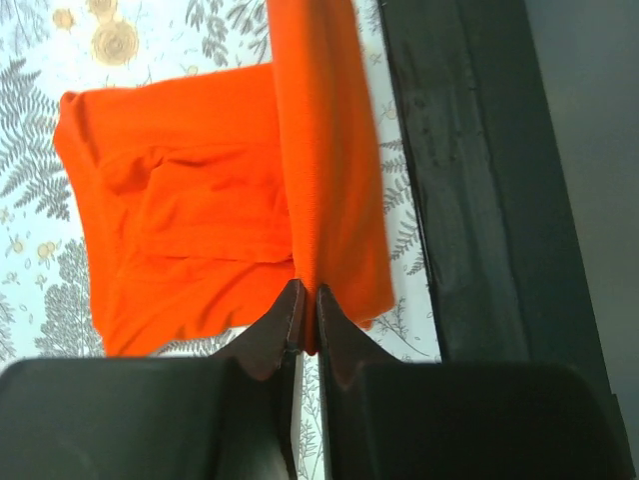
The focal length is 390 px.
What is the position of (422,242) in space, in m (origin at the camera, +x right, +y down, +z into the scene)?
(0.091, -0.001, 0.322)

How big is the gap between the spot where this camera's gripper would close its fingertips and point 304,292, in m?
0.016

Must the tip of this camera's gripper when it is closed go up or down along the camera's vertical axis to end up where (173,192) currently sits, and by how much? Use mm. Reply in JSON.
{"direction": "up", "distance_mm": 59}

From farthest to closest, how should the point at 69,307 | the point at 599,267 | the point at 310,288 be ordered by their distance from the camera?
the point at 69,307
the point at 599,267
the point at 310,288

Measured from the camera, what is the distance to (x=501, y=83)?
1.068 feet

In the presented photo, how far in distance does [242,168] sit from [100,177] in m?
0.117

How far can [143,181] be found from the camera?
12.86 inches

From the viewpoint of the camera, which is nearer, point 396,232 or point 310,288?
point 310,288

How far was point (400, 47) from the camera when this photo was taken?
0.333m

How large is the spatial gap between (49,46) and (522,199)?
43.7 centimetres

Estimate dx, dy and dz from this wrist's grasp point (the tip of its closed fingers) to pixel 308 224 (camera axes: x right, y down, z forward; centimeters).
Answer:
(0.0, -2.6, 0.6)

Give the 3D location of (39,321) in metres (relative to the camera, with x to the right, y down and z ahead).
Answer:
(-0.238, 0.068, 0.338)

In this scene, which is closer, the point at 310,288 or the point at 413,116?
the point at 310,288

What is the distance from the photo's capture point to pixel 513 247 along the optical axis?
31.7cm

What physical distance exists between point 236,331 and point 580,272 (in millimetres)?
285

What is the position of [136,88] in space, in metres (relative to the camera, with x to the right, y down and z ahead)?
(-0.152, -0.134, 0.337)

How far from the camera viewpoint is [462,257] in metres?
0.319

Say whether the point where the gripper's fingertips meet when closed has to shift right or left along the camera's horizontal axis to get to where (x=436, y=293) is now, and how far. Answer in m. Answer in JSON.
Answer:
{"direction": "right", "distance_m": 0.103}

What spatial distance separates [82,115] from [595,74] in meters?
0.432

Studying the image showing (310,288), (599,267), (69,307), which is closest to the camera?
(310,288)

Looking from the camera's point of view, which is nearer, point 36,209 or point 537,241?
point 537,241

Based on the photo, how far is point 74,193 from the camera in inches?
13.02

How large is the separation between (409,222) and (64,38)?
350 millimetres

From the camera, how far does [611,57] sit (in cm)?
32.1

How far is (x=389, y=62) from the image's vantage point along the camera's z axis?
333 mm

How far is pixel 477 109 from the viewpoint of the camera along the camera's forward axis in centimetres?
32.6

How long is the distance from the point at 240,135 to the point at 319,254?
0.677 ft
